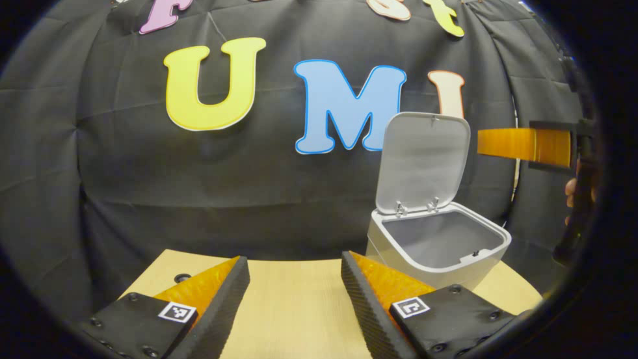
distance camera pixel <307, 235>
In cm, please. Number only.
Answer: 69.4
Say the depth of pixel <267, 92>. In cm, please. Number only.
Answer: 57.2
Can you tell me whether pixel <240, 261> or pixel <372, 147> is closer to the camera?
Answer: pixel <240, 261>
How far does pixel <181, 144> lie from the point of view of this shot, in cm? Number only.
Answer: 56.0
